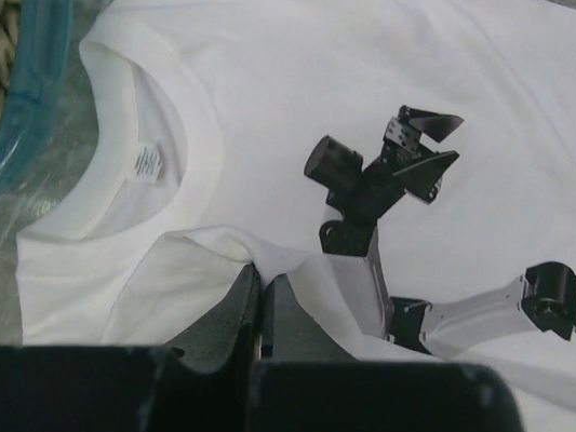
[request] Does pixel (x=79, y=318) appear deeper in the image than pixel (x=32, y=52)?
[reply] yep
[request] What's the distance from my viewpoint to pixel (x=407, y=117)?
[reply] approximately 336 millimetres
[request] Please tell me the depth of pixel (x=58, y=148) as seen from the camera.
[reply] approximately 297 millimetres
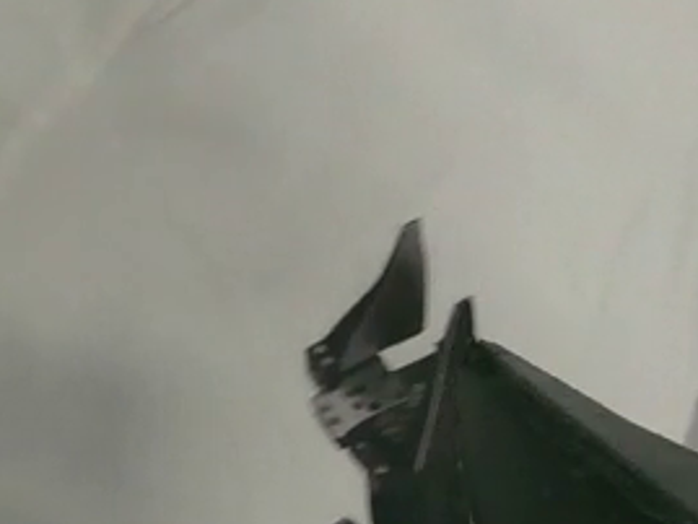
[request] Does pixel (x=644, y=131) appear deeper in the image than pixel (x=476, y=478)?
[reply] yep
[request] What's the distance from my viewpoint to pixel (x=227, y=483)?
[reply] approximately 297 millimetres
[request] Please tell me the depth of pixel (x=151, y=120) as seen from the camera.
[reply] approximately 268 millimetres
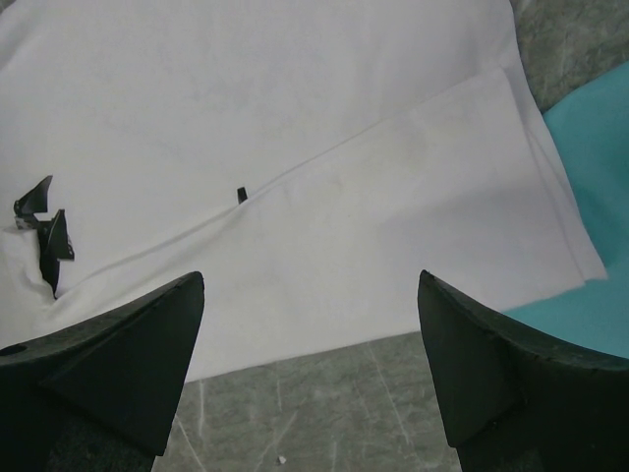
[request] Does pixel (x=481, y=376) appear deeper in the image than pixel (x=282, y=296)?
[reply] nope
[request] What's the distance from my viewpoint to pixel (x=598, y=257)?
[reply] approximately 211 millimetres
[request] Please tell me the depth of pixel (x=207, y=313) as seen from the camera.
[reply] approximately 326 millimetres
